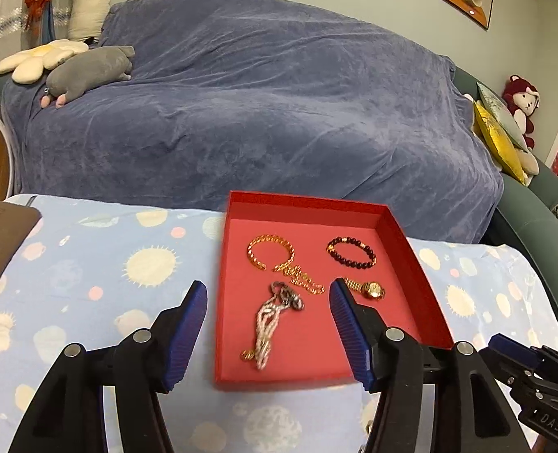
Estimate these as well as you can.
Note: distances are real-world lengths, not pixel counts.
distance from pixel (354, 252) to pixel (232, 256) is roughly 0.170 m
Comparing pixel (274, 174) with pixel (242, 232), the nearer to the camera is pixel (242, 232).
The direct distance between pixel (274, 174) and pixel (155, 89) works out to 0.574 m.
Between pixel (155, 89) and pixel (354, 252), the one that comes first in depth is pixel (354, 252).
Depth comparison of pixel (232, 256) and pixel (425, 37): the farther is pixel (425, 37).
